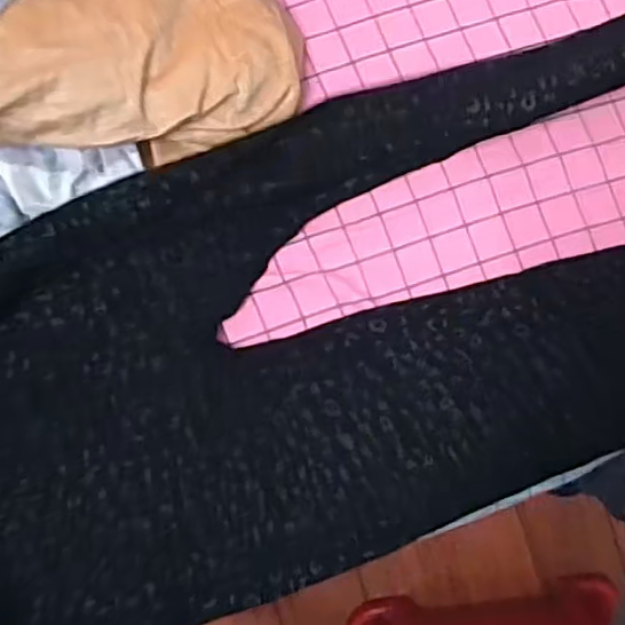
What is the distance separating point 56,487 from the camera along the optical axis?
0.580m

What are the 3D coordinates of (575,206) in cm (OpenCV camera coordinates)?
(20.8, -8.4, 54.3)

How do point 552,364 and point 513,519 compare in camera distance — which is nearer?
point 552,364

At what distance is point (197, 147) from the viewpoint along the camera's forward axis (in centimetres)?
56.8

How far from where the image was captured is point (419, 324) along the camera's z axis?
0.550 m

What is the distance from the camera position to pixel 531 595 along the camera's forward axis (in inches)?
41.17

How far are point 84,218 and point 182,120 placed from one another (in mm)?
98

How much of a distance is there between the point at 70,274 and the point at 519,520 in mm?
748

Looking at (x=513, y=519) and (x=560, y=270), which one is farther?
(x=513, y=519)

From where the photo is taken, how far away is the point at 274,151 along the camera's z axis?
544 mm

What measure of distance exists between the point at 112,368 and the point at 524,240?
32.2 centimetres

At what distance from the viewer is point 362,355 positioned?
1.838 feet

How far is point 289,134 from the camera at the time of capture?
540 millimetres

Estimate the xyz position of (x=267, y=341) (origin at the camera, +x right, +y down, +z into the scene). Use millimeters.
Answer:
(-30, 20, 576)

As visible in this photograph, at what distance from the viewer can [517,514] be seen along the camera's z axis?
1.051 metres

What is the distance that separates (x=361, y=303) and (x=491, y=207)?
5.01 inches

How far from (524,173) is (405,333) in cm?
15.8

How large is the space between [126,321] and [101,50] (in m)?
0.192

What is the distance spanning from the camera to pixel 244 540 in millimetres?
568

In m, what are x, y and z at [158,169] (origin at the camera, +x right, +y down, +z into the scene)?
(-0.105, -0.104, 0.549)

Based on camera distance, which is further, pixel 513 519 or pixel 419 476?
pixel 513 519
